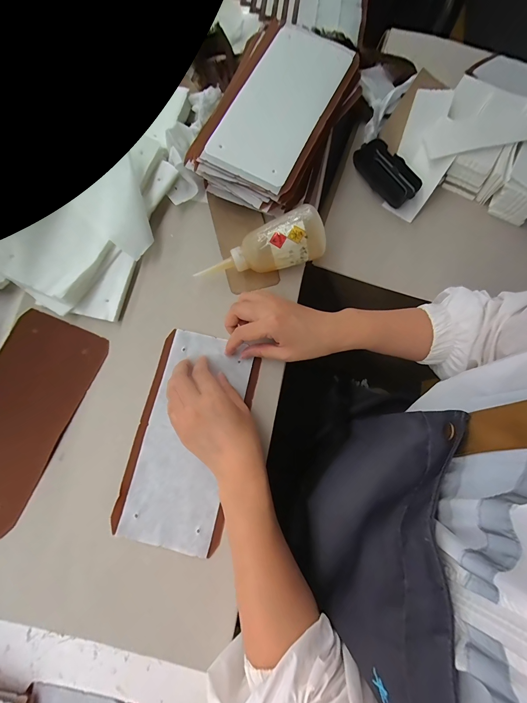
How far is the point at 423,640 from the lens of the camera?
180mm

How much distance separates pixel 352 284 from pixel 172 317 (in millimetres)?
271

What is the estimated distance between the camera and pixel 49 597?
0.32 m

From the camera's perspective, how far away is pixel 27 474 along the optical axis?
1.157 ft

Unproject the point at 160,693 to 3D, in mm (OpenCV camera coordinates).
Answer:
(-108, 359, 306)

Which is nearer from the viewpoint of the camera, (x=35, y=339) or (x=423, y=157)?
(x=35, y=339)

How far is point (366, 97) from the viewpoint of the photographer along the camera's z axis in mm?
469

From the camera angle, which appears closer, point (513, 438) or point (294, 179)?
point (513, 438)

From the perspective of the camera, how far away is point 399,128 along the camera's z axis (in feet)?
1.46

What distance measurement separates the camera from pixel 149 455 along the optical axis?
352 millimetres

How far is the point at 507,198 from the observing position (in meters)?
0.43

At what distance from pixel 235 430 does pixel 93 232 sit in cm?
31.4

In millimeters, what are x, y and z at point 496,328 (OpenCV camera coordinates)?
(259, -26, 324)

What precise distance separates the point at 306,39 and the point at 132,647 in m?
0.77

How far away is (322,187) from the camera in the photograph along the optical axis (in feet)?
1.49

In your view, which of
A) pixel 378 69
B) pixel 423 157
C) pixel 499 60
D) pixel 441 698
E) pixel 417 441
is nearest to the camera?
pixel 441 698

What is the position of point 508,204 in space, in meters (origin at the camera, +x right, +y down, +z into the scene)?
(0.367, -0.220, 0.437)

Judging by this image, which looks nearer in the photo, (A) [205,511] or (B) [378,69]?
(A) [205,511]

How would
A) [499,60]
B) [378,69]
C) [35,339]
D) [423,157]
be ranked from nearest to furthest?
[35,339]
[423,157]
[378,69]
[499,60]

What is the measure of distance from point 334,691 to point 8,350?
501 millimetres

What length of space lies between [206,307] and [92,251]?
0.16m

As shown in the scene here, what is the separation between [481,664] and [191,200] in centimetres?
52.5

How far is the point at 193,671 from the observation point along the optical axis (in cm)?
30.9
